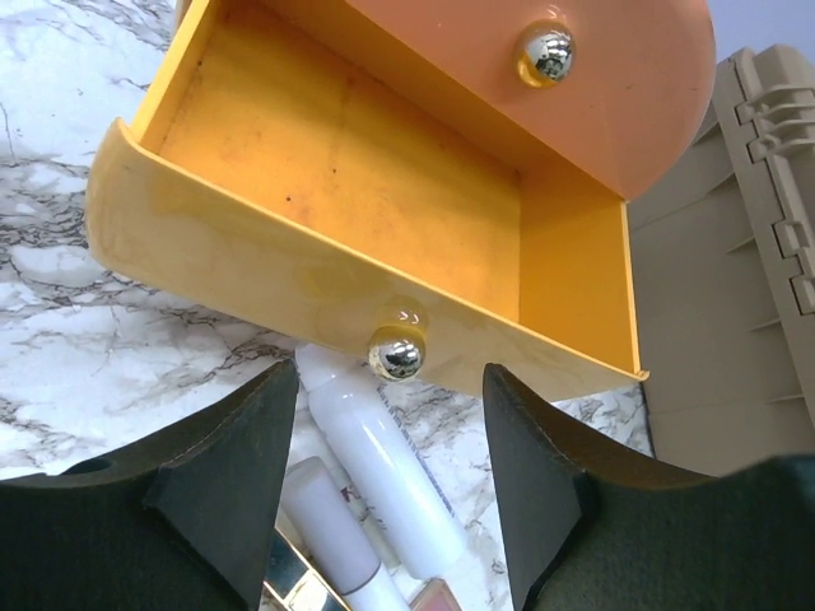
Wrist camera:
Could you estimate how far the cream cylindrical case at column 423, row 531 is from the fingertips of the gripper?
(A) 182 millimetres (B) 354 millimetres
A
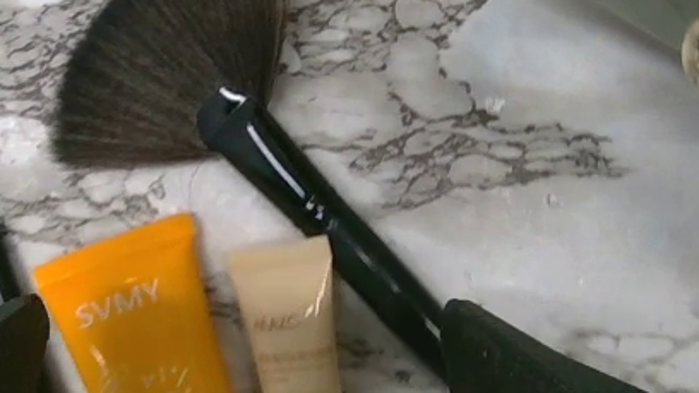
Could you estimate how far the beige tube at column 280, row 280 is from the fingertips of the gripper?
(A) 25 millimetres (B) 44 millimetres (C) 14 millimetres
A
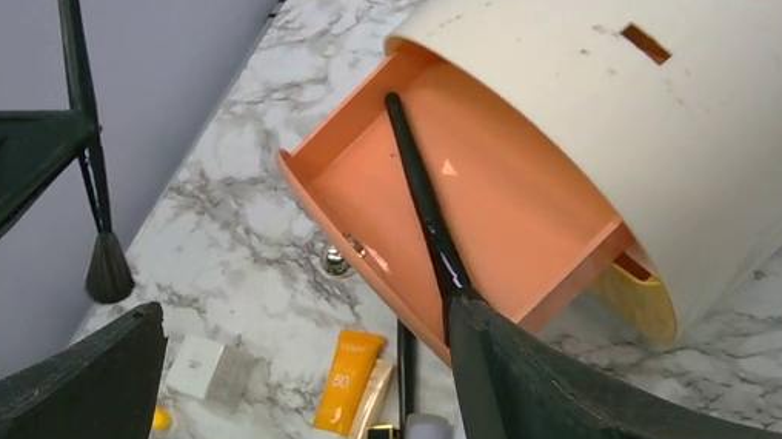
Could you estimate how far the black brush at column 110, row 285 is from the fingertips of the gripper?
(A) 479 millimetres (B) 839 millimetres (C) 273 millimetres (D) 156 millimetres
D
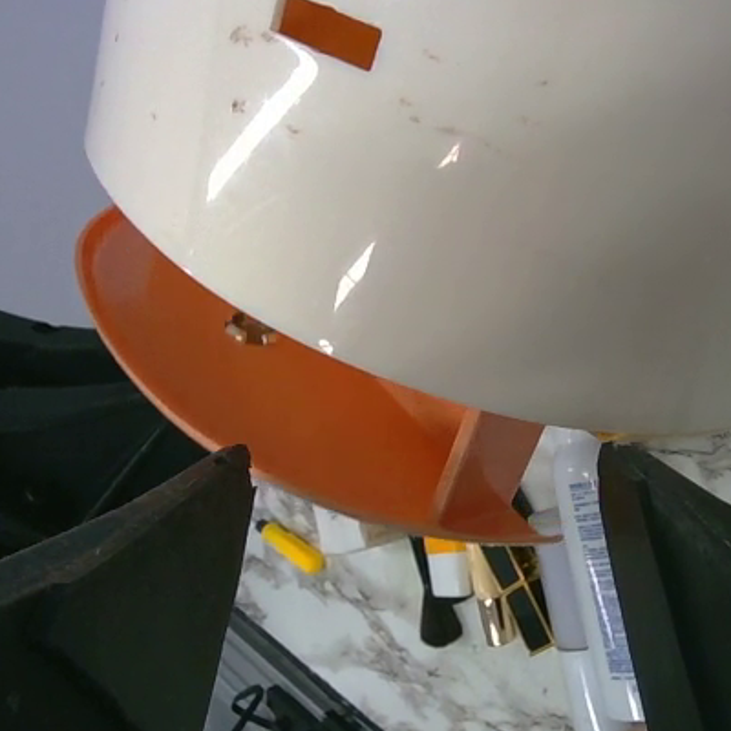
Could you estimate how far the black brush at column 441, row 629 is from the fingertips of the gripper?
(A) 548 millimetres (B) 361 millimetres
B
